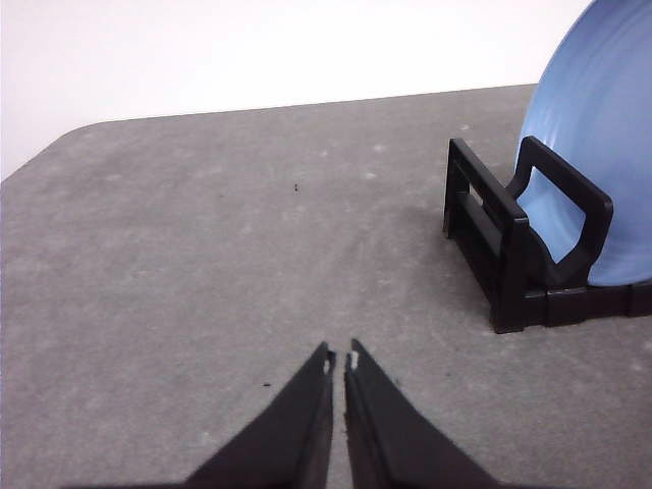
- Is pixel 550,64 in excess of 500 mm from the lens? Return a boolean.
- False
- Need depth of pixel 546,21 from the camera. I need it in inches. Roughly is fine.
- Around 26 in
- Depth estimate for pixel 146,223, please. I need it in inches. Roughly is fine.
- Around 17 in
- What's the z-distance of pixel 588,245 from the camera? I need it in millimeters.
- Around 267 mm
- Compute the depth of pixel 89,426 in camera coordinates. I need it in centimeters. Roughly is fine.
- Around 25 cm
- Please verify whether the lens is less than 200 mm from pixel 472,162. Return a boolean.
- False
